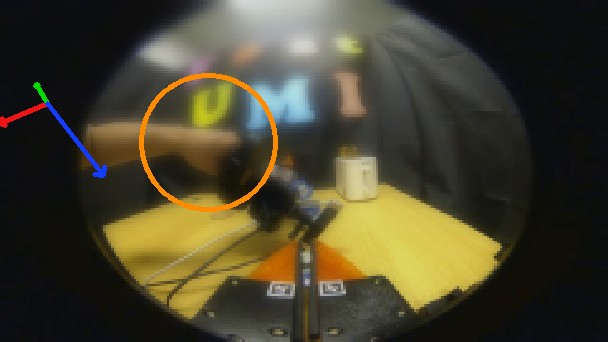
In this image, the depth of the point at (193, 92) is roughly 675mm.
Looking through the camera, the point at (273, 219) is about 188mm away.
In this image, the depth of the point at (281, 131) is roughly 699mm.
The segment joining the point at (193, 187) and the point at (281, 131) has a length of 715mm.
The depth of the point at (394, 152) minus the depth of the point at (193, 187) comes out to -126mm.
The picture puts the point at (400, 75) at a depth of 559mm.
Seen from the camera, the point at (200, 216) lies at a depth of 434mm.
